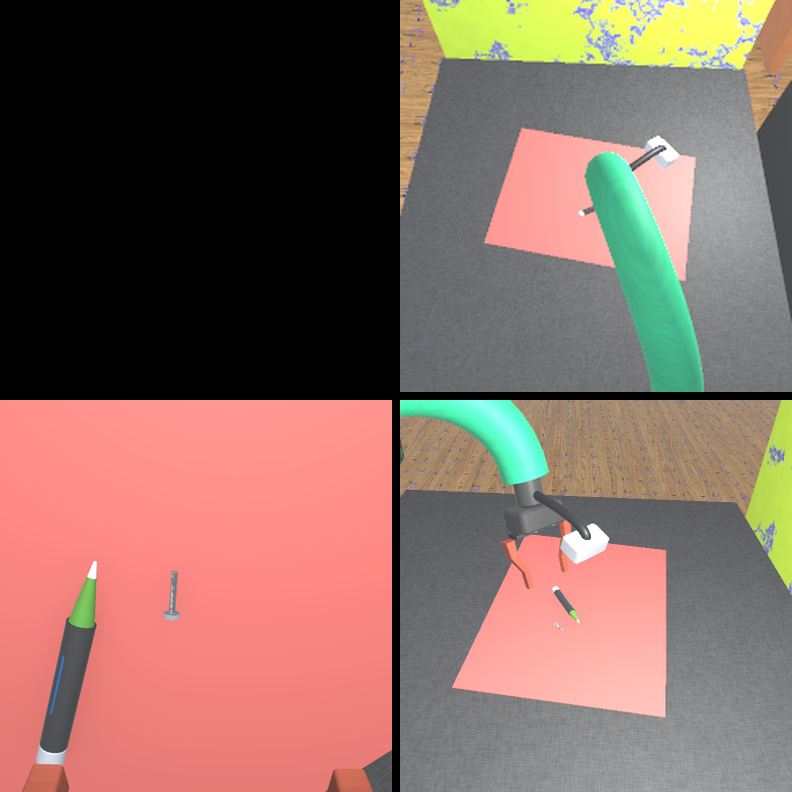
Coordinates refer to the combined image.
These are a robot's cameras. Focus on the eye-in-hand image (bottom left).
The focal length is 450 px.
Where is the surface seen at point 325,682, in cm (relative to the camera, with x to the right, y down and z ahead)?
(6.3, 4.2, 22.0)

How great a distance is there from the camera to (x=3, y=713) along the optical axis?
224 millimetres

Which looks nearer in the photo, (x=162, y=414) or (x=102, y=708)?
(x=162, y=414)

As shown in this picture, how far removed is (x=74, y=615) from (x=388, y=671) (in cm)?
15.0

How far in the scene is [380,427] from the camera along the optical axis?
0.187m

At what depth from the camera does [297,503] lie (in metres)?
0.195

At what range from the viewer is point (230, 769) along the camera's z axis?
0.769ft

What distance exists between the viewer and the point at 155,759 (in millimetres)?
232

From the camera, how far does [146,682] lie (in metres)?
0.220

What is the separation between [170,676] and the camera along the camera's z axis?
219 millimetres

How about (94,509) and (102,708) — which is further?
(102,708)

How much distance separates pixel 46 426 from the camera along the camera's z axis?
186 millimetres

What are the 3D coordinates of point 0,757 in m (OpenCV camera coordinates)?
(-0.101, 0.083, 0.232)

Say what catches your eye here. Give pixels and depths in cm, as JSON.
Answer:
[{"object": "bolt", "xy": [173, 596], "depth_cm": 20.2}, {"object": "marker", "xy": [69, 675], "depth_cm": 20.3}]

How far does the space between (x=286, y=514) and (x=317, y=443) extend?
1.22 inches

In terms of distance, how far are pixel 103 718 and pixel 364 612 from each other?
0.136m

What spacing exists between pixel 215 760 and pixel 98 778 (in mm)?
62
